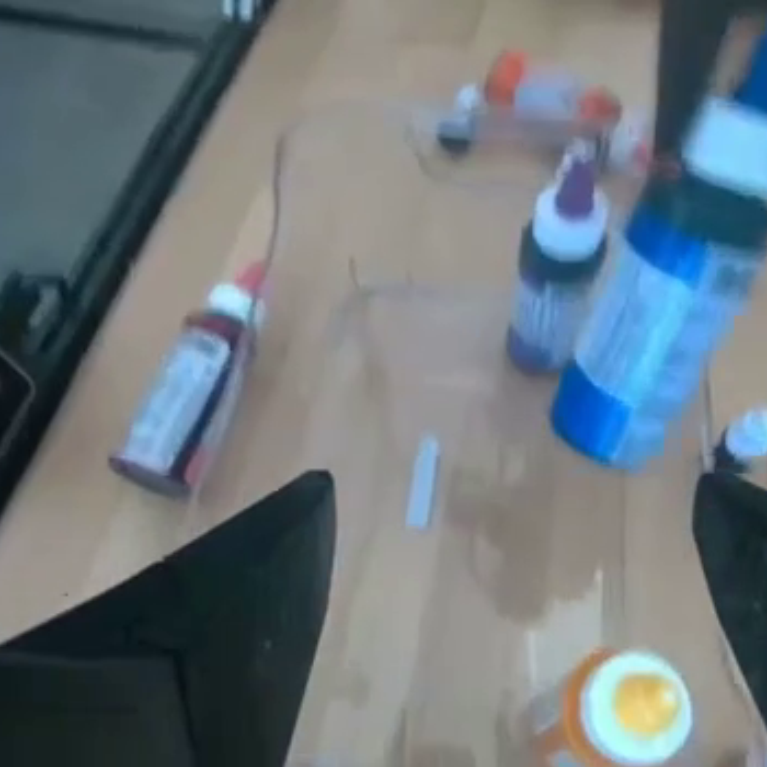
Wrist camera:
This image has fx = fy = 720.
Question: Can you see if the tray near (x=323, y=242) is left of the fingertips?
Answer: yep

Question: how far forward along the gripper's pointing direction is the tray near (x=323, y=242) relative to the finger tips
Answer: around 0.297 m

